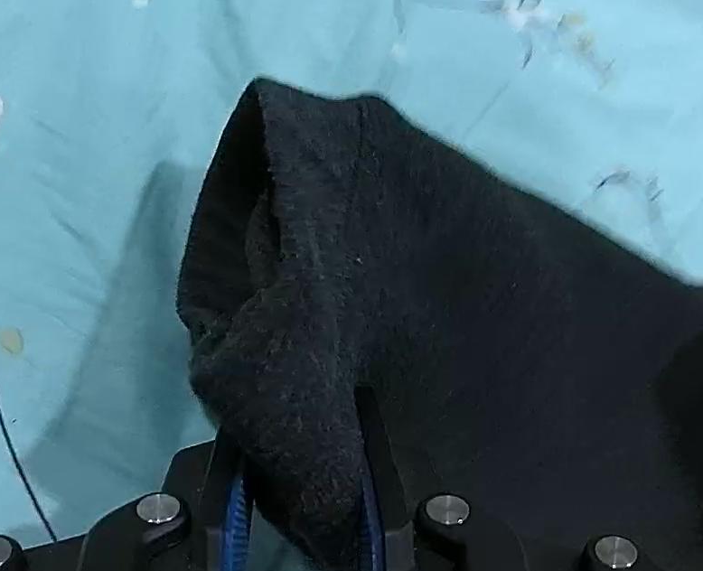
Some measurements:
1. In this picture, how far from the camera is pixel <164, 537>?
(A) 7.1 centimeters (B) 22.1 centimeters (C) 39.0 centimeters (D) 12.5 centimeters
(A) 7.1 centimeters
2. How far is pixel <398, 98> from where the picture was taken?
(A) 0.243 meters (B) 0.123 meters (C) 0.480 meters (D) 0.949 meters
(A) 0.243 meters
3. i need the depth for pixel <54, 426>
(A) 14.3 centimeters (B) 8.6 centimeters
(A) 14.3 centimeters
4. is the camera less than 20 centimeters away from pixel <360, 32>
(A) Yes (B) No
(B) No
